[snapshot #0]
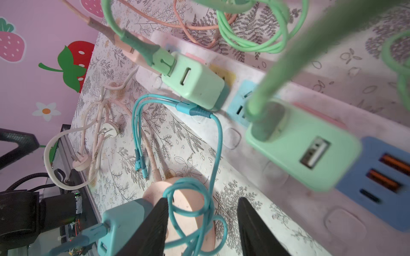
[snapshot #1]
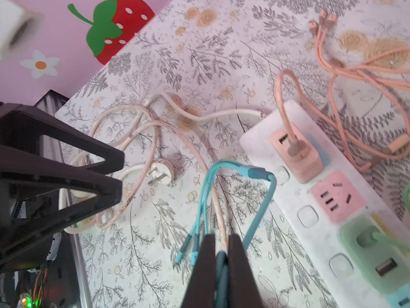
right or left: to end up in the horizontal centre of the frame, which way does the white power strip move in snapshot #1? left
